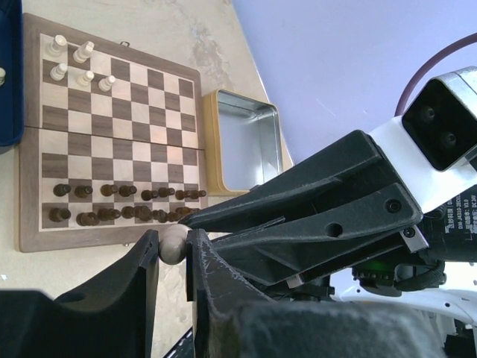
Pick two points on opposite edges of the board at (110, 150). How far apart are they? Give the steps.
Physical span ≈ 28.4 cm
Opposite edges: (109, 41), (112, 243)
Span in pixels = √((112 - 109)² + (243 - 41)²) = 202 px
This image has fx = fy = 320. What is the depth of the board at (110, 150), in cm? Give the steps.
Distance from the camera = focal length × physical span / span in pixels = 320 × 28.4 / 202 = 45.0 cm
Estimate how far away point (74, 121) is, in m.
0.407
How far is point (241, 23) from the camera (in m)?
0.753
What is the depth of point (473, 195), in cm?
22.2
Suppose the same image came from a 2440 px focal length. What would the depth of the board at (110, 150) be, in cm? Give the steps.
Distance from the camera = focal length × physical span / span in pixels = 2440 × 28.4 / 202 = 343.0 cm
